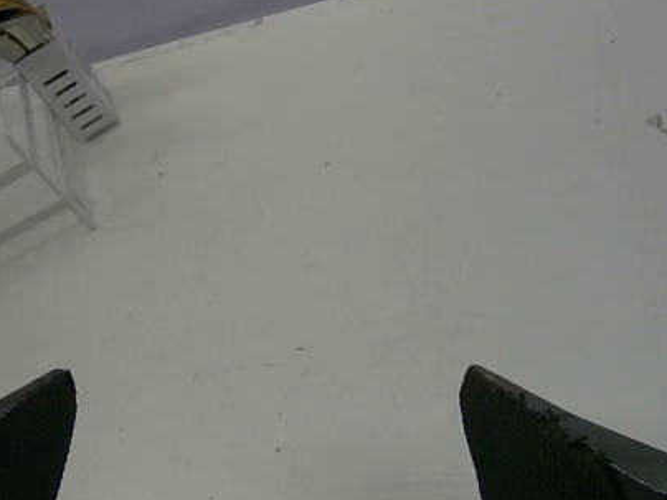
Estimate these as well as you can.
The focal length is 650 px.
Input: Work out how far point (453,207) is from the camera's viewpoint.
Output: 0.514 meters
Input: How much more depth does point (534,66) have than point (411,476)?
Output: 0.166 meters
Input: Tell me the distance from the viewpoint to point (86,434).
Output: 0.487 meters
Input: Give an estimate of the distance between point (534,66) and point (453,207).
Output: 0.155 meters
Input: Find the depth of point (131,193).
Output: 0.626 meters
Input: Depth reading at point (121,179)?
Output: 0.643 meters
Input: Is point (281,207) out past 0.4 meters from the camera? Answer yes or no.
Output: Yes
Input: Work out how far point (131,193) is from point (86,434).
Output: 0.244 meters
